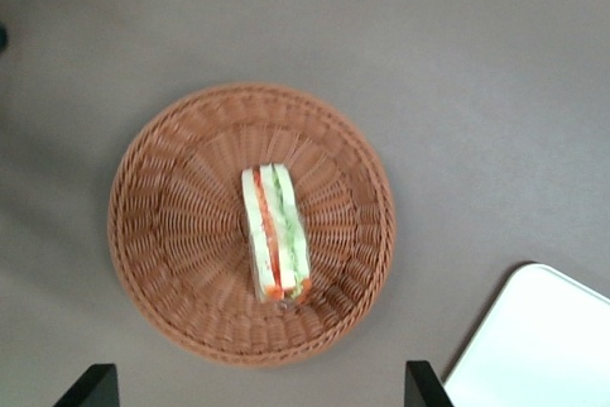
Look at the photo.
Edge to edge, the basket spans 29.0 centimeters.
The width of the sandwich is 5.1 centimeters.
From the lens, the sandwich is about 45.5 centimeters away.
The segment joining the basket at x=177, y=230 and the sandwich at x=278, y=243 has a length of 14.7 centimeters.
